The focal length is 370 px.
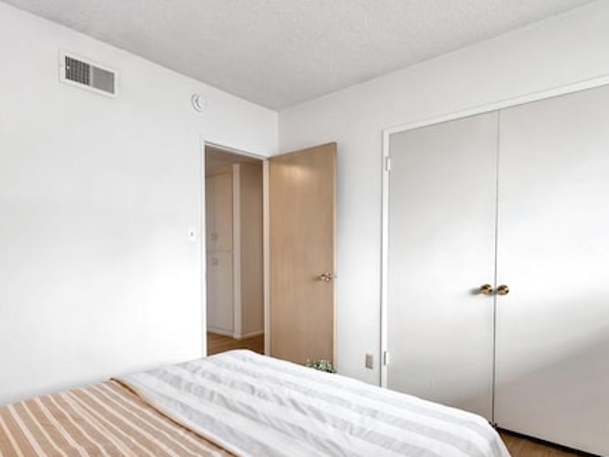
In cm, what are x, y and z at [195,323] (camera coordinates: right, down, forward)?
(-85, 75, 283)

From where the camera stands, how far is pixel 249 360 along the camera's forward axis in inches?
71.4

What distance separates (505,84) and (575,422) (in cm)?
202

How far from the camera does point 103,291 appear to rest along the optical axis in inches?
91.4

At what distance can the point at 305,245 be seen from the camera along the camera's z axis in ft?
10.4

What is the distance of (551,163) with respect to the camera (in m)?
2.17

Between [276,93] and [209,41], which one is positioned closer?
[209,41]

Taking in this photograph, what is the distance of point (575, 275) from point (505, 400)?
871mm

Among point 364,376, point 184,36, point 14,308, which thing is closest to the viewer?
point 14,308

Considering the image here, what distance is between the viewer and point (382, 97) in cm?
292

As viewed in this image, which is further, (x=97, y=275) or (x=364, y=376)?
(x=364, y=376)

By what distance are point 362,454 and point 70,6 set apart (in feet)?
8.37

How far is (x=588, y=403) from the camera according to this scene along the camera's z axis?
1.97 meters

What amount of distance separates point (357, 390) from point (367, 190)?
1827 millimetres

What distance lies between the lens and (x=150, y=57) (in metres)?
2.62

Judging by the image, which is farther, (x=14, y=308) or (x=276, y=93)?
(x=276, y=93)

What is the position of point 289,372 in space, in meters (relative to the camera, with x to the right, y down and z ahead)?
(-0.07, 0.66, 1.64)

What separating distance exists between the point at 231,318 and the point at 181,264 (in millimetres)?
2298

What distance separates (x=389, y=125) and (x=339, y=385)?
2.03m

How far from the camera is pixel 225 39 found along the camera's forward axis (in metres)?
2.41

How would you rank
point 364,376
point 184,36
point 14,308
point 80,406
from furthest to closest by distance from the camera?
point 364,376 → point 184,36 → point 14,308 → point 80,406

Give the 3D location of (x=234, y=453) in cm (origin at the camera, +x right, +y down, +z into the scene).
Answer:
(-20, 64, 101)

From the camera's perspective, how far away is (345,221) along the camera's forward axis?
10.2 feet
